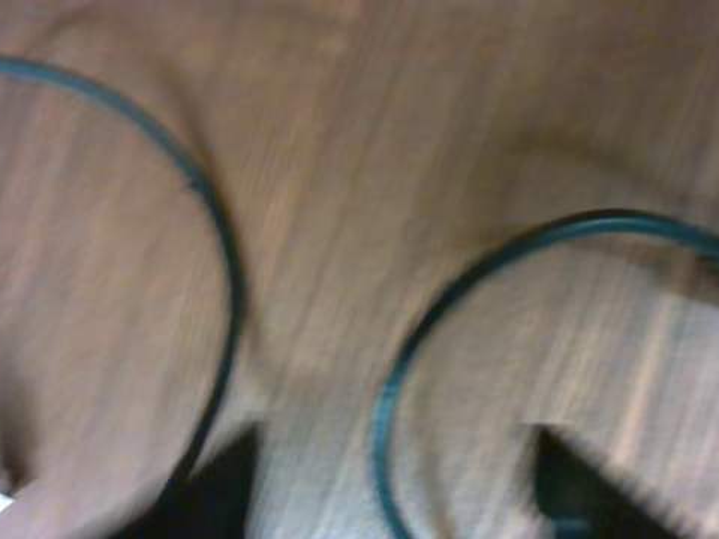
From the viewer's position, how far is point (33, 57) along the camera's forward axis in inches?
8.19

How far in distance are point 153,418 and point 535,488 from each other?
13.3 centimetres

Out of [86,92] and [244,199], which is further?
[86,92]

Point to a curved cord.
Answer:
(522, 246)

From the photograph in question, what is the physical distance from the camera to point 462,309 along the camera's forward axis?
0.15 m

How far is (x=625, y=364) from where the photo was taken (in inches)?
5.25

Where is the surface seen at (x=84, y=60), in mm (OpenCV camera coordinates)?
(-108, -82, 200)

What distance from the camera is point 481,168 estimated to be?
14.9 cm

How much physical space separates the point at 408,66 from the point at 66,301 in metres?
0.15

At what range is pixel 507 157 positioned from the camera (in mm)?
147

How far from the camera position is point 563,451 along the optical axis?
85 millimetres

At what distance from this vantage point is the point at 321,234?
0.17m

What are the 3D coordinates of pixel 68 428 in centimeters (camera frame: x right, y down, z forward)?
(-10.9, 6.0, 19.2)

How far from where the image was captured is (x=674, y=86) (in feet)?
0.44

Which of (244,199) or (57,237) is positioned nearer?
(244,199)

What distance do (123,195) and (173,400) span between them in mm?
79

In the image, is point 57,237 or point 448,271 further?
point 57,237

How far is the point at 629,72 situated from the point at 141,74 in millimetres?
173
